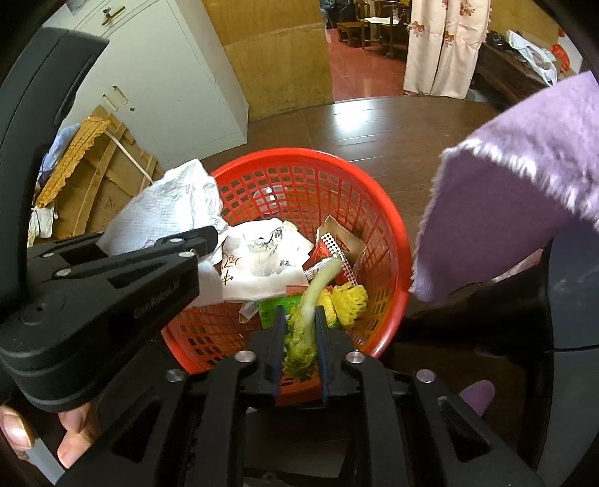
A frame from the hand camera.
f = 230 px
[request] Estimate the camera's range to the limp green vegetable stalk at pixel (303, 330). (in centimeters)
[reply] Approx. 11.1 centimeters.
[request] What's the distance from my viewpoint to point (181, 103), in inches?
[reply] Approx. 27.2 inches.
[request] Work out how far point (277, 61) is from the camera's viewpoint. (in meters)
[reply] Approx. 0.896 meters.
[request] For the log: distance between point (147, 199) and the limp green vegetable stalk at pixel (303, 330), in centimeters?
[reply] Approx. 10.5 centimeters.
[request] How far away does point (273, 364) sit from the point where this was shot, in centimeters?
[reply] Approx. 7.5 centimeters.
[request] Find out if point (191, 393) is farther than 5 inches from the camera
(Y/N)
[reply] N.
